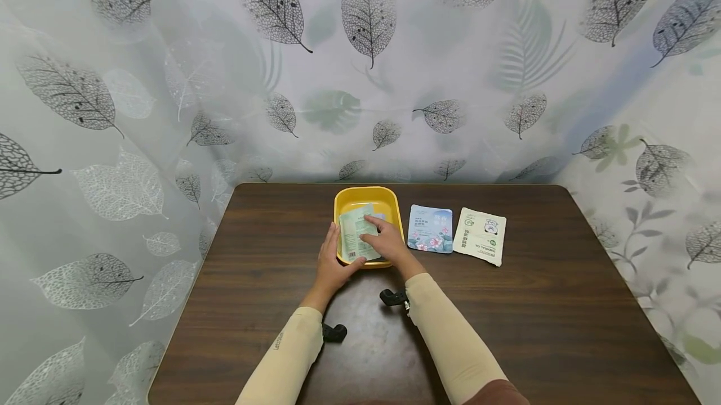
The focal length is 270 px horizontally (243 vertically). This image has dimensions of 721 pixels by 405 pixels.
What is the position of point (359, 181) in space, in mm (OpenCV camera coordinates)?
(3, -78, 893)

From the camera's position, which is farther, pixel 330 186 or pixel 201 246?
pixel 330 186

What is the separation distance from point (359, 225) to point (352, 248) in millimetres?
65

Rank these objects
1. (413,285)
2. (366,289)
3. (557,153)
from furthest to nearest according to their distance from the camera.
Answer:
(557,153) > (366,289) > (413,285)

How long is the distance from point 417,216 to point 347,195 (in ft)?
0.672

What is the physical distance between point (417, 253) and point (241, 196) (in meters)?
0.554

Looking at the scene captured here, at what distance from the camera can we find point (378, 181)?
88.7 cm

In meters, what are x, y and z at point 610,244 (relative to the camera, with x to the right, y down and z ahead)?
(0.617, 0.114, 0.650)

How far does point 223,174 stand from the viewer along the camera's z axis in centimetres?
76.5

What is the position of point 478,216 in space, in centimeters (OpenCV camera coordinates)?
(32.8, 4.4, 72.8)

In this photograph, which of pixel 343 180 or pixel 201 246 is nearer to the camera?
pixel 201 246

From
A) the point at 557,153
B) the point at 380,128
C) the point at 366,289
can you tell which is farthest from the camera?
the point at 557,153

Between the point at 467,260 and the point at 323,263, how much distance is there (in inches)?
13.90

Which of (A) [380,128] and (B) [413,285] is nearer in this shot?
(B) [413,285]

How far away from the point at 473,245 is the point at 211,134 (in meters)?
0.721

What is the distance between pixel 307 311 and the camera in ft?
1.688

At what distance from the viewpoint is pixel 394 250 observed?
53.9cm

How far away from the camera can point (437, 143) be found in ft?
2.445

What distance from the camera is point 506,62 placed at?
55.2 centimetres

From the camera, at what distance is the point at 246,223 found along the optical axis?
0.748 meters

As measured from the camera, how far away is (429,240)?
0.688 meters

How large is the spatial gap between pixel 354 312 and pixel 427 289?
19.9 cm

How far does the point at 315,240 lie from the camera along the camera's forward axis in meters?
0.712
